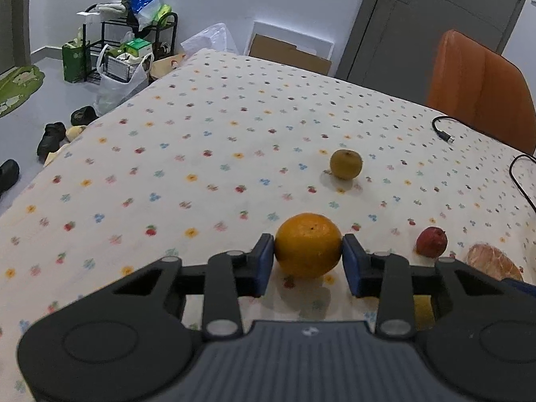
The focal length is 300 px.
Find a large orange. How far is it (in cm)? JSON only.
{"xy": [308, 245], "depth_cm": 13.7}
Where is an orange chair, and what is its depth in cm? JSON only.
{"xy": [483, 91], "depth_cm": 63.9}
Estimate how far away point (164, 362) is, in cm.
4.4
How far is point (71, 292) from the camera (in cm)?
11.1
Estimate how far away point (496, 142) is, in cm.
49.7
